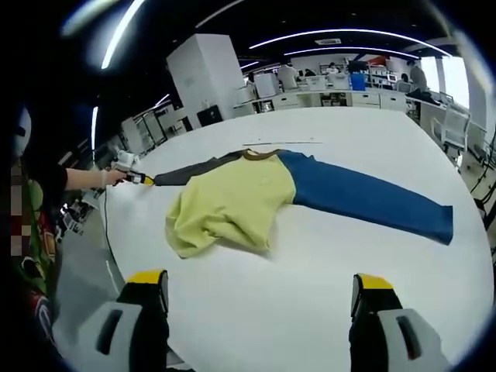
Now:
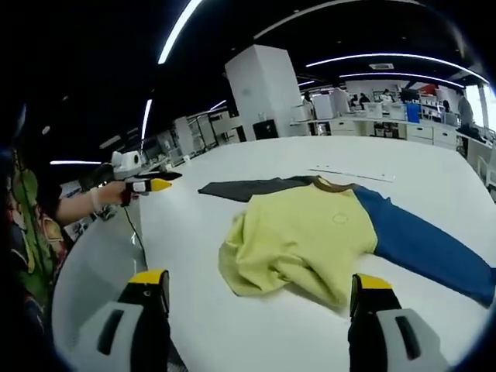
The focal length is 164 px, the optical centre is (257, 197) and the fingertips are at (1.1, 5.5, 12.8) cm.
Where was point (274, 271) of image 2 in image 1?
[205, 231]
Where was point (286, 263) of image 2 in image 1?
[213, 222]
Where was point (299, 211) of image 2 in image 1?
[228, 182]
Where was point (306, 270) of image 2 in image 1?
[230, 224]
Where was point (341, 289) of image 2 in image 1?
[258, 234]
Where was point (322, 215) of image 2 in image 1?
[248, 180]
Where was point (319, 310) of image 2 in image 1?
[246, 256]
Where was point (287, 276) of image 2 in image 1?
[217, 232]
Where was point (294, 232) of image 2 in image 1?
[223, 199]
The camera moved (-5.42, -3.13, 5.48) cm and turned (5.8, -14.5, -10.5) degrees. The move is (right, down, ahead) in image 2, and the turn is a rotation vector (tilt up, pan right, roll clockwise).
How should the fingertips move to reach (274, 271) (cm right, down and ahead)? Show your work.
Same point in image 1: (205, 231)
Lens distortion: too large to triangulate
Depth ~ 20.6 cm
Right of the camera ~ 2.3 cm
Down from the camera ~ 10.1 cm
Offset = (right, down, depth) - fingertips = (2.3, 10.1, 20.6) - (1.1, 5.5, 12.8) = (1.2, 4.6, 7.8) cm
Between the fingers? no
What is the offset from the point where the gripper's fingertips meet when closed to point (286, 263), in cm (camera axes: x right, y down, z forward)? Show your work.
Same point in image 1: (213, 222)
Lens distortion: too large to triangulate
Depth ~ 20.5 cm
Right of the camera ~ 3.8 cm
Down from the camera ~ 8.8 cm
Offset = (right, down, depth) - fingertips = (3.8, 8.8, 20.5) - (1.1, 5.5, 12.8) = (2.7, 3.3, 7.7) cm
Between the fingers? no
